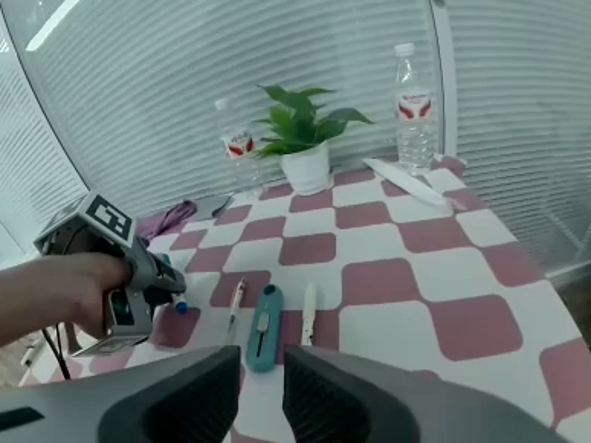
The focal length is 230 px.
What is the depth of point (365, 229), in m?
0.322
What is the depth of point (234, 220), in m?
0.486
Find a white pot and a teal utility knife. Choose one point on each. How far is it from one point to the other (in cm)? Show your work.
White pot: at (306, 168), depth ≈ 41.9 cm
Teal utility knife: at (264, 332), depth ≈ 22.9 cm
Gap in the image plane ≈ 23.5 cm
Depth gap = 41.9 - 22.9 = 19.0 cm
Straight-line distance = √(gap in the image plane² + depth gap²) = √(23.5² + 19.0²) = 30.2 cm
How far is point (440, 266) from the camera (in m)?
0.227
